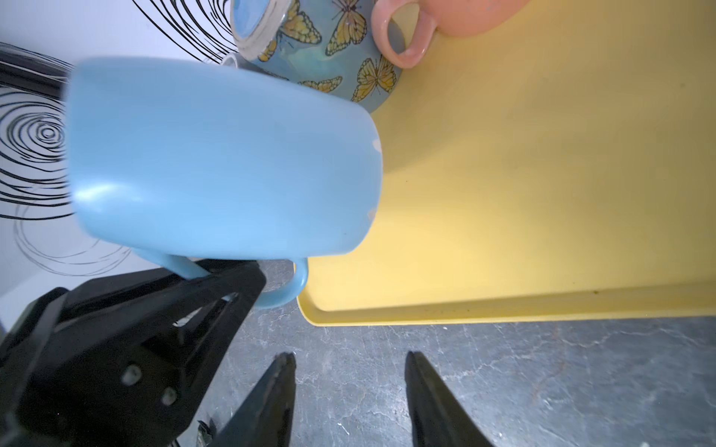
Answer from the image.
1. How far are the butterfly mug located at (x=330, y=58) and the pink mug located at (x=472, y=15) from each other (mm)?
94 millimeters.
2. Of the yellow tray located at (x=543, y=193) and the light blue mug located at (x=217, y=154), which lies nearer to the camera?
The light blue mug.
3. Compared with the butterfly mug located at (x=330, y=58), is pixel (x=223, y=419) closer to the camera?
No.
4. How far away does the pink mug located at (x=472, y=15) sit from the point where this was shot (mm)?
158 millimeters.
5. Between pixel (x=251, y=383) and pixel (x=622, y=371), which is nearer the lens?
Pixel (x=622, y=371).
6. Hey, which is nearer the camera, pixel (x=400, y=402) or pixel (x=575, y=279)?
Pixel (x=575, y=279).
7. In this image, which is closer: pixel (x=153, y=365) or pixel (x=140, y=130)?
Pixel (x=140, y=130).
